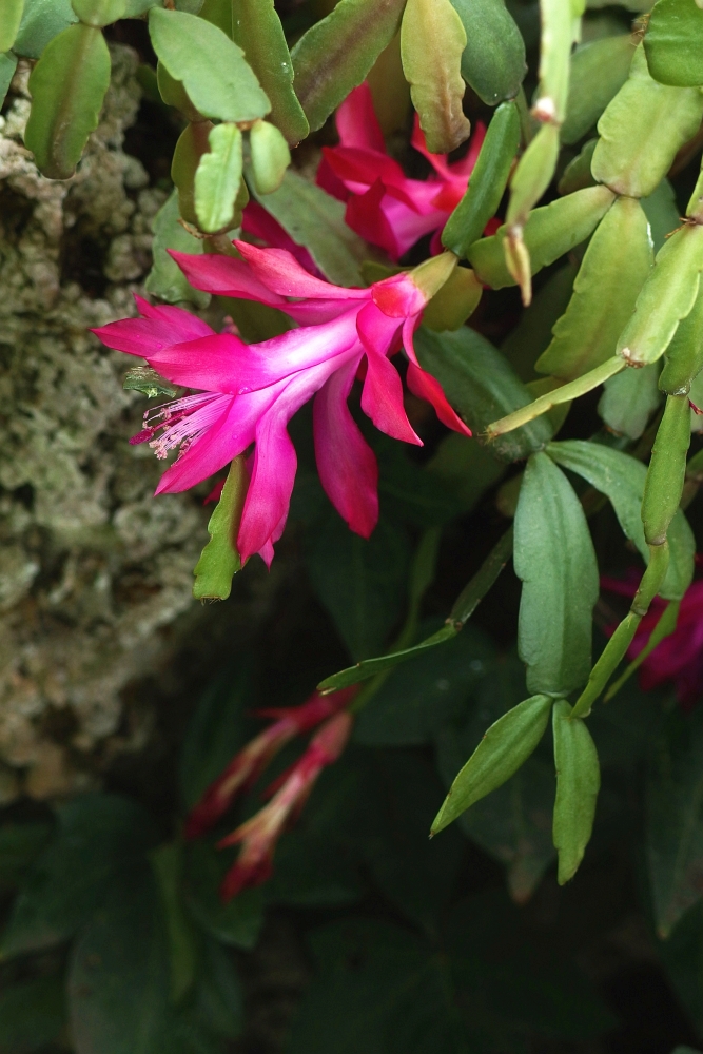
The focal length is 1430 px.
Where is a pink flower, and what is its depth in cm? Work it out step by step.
Location: (284, 384)
Opposite edges: (132, 441), (416, 358)
Span in pixels = √((416 - 132)² + (441 - 358)²) = 296 px
Physical span ≈ 5.6 cm
Distance = focal length × physical span / span in pixels = 1430 × 5.6 / 296 = 27.1 cm
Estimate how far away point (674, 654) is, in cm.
35.8
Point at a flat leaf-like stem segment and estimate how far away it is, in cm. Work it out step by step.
Location: (554, 580)
Opposite edges: (544, 453), (561, 694)
Span in pixels = √((561 - 544)² + (694 - 453)²) = 242 px
Physical span ≈ 4.7 cm
Distance = focal length × physical span / span in pixels = 1430 × 4.7 / 242 = 27.8 cm
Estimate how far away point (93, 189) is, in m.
0.32
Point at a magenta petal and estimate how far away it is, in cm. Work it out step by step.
Location: (345, 453)
Opposite edges: (330, 377), (362, 535)
Span in pixels = √((362 - 330)² + (535 - 377)²) = 161 px
Physical span ≈ 3.2 cm
Distance = focal length × physical span / span in pixels = 1430 × 3.2 / 161 = 28.4 cm
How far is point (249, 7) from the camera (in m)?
0.26
